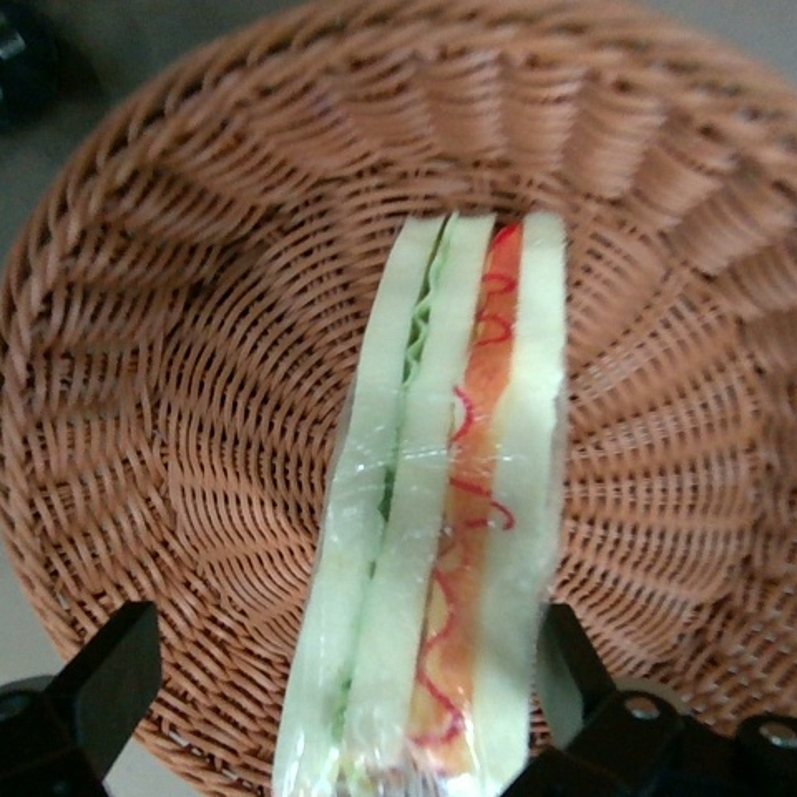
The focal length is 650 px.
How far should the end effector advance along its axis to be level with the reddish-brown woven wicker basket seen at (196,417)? 82 mm.
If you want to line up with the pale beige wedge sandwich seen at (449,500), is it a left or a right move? Right.
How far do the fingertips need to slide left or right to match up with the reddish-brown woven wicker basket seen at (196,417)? Left by 63 mm.
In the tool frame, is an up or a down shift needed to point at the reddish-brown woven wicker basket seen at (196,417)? Up.
